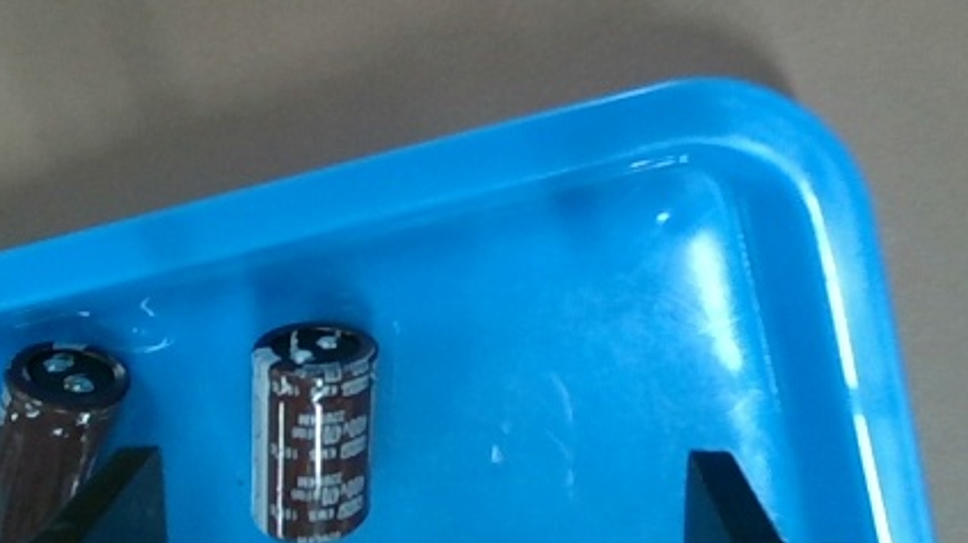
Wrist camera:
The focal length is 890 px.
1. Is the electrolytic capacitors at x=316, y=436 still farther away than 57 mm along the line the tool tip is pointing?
No
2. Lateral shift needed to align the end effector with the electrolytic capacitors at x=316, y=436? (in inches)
Left 1.1 in
